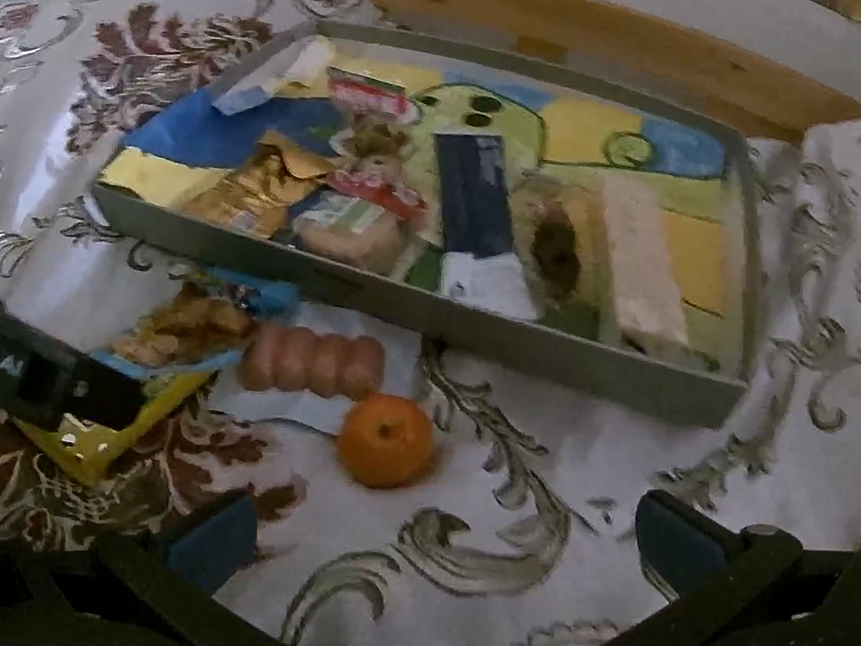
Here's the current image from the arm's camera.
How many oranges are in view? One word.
One

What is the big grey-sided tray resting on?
It's resting on a patterned white cloth.

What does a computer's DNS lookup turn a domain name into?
An IP address

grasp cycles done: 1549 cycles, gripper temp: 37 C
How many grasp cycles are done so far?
1549 grasp cycles are done so far.

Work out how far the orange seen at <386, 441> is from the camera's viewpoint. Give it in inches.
8.6 inches.

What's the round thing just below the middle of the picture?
It's an orange citrus fruit, like a mandarin.

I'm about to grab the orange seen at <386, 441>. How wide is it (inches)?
Approximately 1.5 inches.

